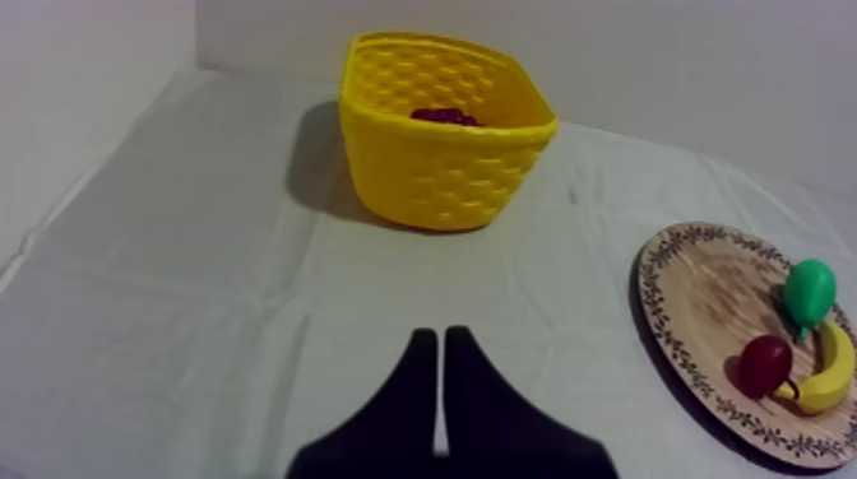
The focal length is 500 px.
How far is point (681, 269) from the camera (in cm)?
46.1
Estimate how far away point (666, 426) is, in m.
0.322
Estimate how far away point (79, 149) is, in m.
0.411
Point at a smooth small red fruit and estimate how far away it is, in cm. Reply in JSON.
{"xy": [765, 354], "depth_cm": 33.5}
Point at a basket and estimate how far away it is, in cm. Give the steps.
Pixel: (439, 172)
Edges: (340, 117), (541, 151)
Size in pixels = sqrt((541 - 340)**2 + (151 - 117)**2) = 204 px
Actual size ~ 17.0 cm
Distance = focal length * actual size / size in pixels = 500 * 17.0 / 204 = 41.7 cm
